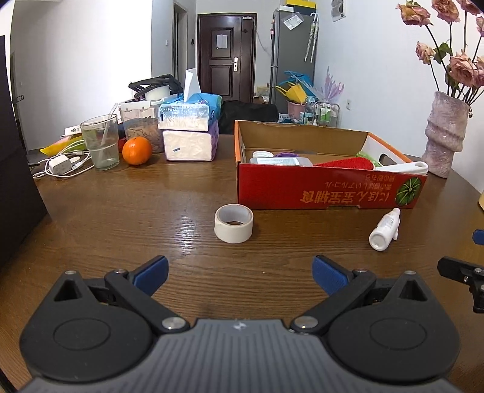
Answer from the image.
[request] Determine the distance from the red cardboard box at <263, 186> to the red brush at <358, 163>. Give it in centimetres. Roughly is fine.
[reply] 17 cm
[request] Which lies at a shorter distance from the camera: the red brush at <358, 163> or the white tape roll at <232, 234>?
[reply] the white tape roll
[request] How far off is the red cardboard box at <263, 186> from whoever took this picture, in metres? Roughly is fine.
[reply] 0.29 m
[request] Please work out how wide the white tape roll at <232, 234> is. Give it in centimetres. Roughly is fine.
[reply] 4 cm
